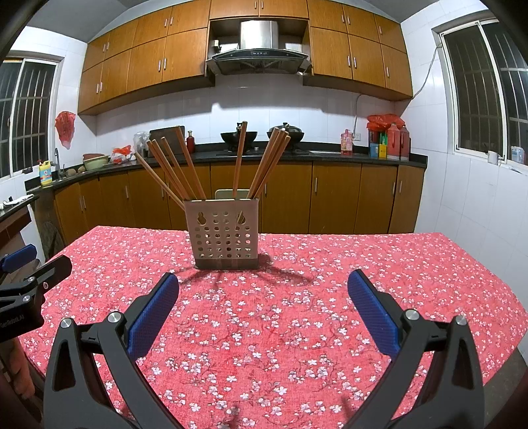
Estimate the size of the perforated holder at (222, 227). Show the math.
Actual size ≈ 12.7 cm
Edge pixels: (189, 235), (257, 233)
Size in pixels = √((257 − 189)² + (235 − 233)²) = 68 px
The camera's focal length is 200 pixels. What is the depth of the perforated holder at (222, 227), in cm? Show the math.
Distance = focal length × actual size ÷ size in pixels = 200 × 12.7 ÷ 68 = 37.4 cm
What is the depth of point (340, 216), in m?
1.605
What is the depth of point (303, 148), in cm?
195.3
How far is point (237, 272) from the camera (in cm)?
38.0
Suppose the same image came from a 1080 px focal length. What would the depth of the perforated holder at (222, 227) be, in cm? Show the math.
Distance = focal length × actual size ÷ size in pixels = 1080 × 12.7 ÷ 68 = 201.7 cm
